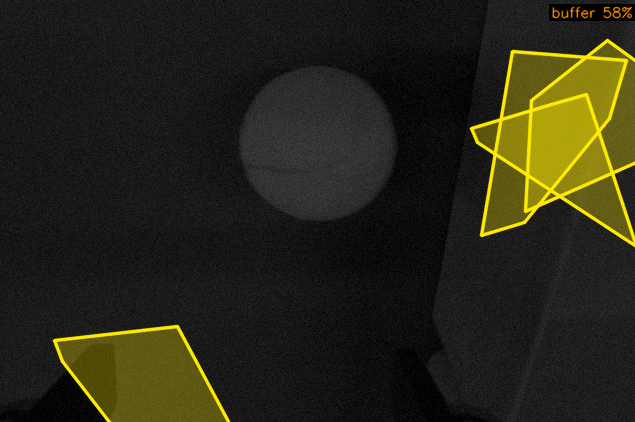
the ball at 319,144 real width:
7 cm.
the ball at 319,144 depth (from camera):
18 cm.
